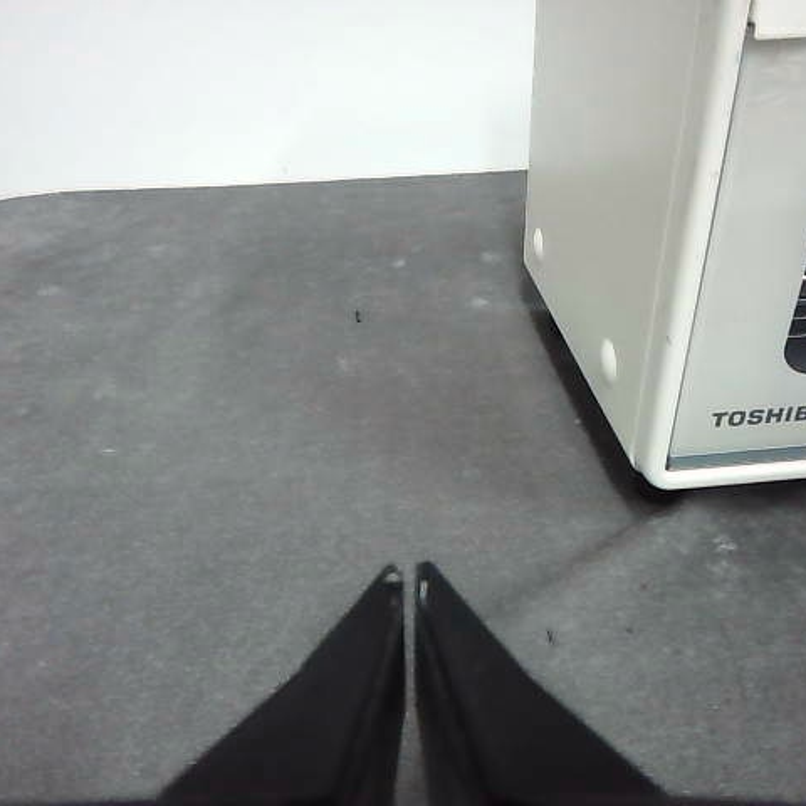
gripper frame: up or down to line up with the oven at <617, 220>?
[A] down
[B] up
B
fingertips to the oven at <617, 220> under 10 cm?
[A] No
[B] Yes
A
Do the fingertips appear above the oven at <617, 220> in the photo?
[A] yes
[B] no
B
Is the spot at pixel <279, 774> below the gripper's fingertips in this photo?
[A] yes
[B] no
A
